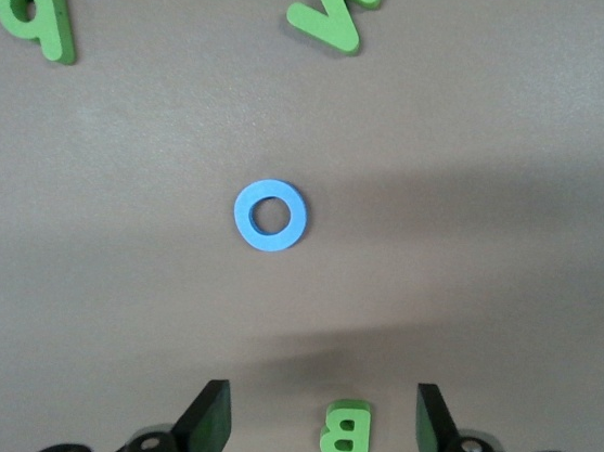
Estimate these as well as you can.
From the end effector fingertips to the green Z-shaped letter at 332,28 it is 15.5 cm.
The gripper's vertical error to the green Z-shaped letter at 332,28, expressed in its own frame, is 15.4 cm up.
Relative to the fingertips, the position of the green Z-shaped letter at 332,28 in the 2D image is higher.
